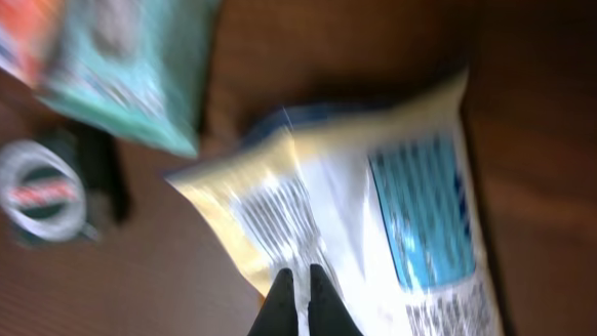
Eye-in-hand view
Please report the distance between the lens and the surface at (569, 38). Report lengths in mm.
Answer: 145 mm
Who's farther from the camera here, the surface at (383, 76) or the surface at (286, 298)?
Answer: the surface at (383, 76)
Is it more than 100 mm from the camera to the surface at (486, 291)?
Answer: yes
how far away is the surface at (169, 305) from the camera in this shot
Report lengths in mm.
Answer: 211 mm
